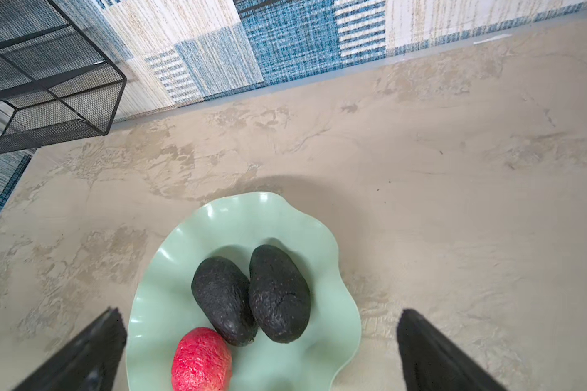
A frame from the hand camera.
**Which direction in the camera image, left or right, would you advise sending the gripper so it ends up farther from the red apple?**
right

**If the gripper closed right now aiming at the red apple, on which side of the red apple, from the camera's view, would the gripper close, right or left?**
right

